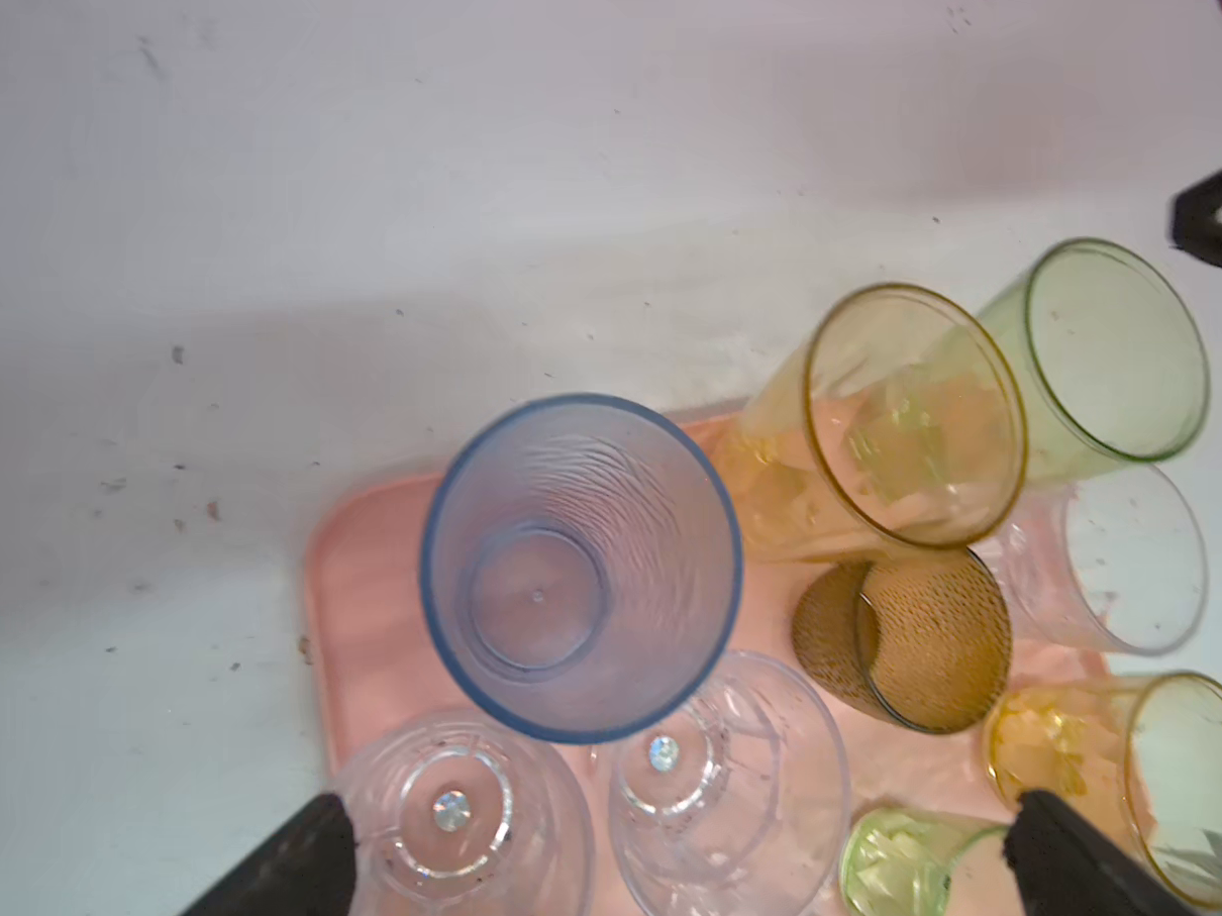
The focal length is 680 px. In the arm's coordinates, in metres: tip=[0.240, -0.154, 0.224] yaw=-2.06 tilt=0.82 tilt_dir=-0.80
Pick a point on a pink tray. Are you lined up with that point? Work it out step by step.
Pink tray: at (376, 662)
Where the gripper would land, going straight down: (520, 738)
Offset right in the image: about -0.059 m
Offset up in the image: about 0.028 m
Image right, in the arm's axes = (cos(yaw), sin(yaw)) = (cos(-2.06), sin(-2.06)) = (-0.470, -0.883)
Image up, in the arm's axes = (-sin(yaw), cos(yaw)) = (0.883, -0.470)
Move = offset right * image right + offset up * image up = -0.059 * (-0.470, -0.883) + 0.028 * (0.883, -0.470) = (0.052, 0.039) m
Target = tip + move = (0.240, -0.154) + (0.052, 0.039) = (0.292, -0.115) m
Distance to move = sqrt(0.052^2 + 0.039^2) = 0.065 m
Lined up (within 0.02 m)? 0.065 >= 0.02, so no
